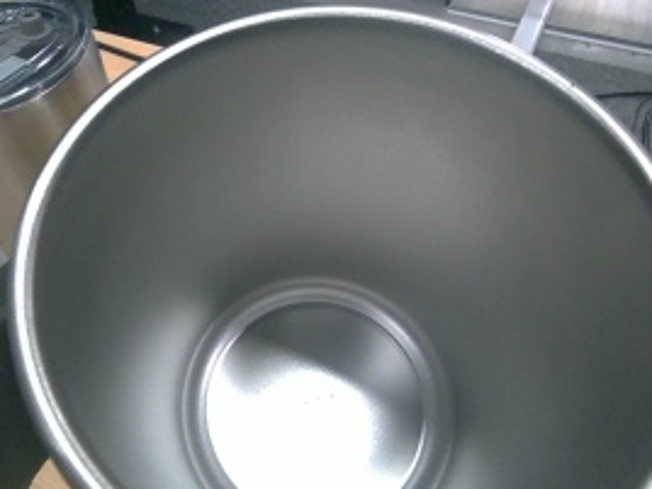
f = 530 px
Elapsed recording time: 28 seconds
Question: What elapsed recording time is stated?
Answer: 28 seconds

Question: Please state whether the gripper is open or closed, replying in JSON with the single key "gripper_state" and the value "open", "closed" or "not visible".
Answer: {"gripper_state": "not visible"}

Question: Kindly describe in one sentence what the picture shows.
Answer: The picture shows a close view from above into an empty, round, silver-grey metal container, with part of a lidded tumbler visible to its left.

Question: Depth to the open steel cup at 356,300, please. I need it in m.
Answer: 0.121 m

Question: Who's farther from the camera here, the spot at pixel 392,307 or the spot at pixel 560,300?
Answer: The spot at pixel 392,307

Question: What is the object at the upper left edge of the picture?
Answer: A metal tumbler with a clear lid

